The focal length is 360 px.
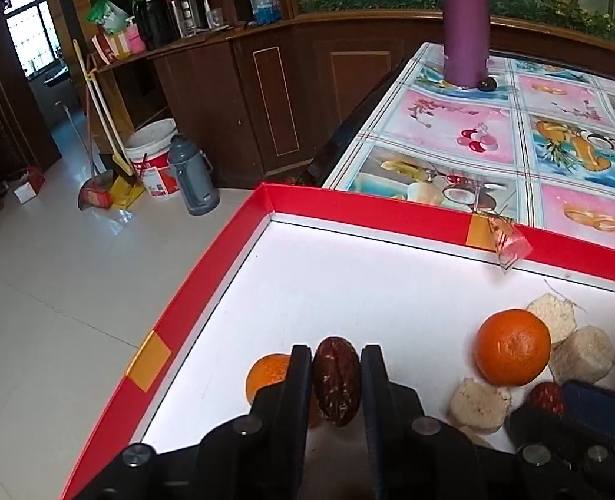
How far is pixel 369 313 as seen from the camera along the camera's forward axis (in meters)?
0.170

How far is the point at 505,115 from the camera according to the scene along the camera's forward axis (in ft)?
1.063

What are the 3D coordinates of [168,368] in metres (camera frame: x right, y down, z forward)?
(-0.065, 0.054, 0.153)

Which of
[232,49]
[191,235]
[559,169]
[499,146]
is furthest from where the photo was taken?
[191,235]

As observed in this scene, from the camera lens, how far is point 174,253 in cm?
139.2

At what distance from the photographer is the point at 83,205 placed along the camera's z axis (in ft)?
6.021

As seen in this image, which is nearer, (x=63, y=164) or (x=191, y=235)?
(x=191, y=235)

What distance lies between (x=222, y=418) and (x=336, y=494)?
0.058 m

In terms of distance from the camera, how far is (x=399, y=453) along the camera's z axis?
6.9cm

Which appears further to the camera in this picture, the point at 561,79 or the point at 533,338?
the point at 561,79

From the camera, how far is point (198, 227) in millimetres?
1485

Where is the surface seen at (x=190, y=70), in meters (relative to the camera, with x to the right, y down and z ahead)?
(-0.466, -0.704, 1.245)

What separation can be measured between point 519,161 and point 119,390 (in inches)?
12.52

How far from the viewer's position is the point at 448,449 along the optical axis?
0.210 ft

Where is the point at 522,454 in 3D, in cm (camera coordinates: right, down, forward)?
(4.6, 4.4, 5.8)

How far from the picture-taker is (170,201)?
1.679 m

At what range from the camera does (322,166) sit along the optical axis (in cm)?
27.8

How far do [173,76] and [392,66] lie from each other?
0.860 metres

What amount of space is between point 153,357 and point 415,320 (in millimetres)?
121

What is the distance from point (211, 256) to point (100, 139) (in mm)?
2006

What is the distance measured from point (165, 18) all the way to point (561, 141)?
149.8 cm

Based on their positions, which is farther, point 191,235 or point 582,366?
point 191,235

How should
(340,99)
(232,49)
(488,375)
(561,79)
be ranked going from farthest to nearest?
(340,99), (232,49), (561,79), (488,375)
